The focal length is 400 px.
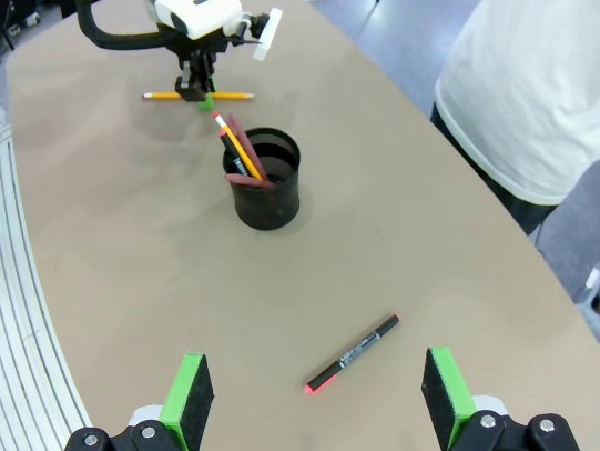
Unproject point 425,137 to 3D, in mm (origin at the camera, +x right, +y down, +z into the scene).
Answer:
(183, -131, 561)

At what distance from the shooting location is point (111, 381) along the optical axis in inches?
16.10

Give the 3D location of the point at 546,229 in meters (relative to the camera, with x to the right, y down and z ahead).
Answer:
(1.093, 0.004, 1.557)

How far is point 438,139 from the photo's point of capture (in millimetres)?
561

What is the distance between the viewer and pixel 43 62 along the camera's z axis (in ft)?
2.137

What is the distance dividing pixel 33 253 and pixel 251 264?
31.5 centimetres

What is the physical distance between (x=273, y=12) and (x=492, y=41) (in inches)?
14.11

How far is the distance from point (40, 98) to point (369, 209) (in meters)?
0.614

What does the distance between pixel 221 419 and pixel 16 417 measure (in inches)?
16.35

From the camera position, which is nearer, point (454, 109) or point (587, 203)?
point (454, 109)

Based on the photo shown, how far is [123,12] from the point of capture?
2.326 ft

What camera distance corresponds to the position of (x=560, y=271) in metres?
1.465

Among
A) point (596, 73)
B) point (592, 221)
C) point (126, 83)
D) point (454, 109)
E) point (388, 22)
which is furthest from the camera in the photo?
point (388, 22)

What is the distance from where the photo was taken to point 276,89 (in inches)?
23.52

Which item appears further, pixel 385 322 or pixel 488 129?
pixel 488 129

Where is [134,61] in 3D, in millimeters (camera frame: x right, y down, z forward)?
(-293, -293, 635)

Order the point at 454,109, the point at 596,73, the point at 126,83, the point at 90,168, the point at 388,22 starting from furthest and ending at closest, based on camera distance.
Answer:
the point at 388,22 → the point at 454,109 → the point at 126,83 → the point at 90,168 → the point at 596,73

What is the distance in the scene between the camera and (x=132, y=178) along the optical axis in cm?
52.8

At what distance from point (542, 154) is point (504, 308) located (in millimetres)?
296

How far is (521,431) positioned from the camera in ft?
0.279

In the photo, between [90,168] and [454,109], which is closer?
[90,168]

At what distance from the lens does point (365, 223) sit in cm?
49.9

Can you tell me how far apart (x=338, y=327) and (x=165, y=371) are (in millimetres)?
204
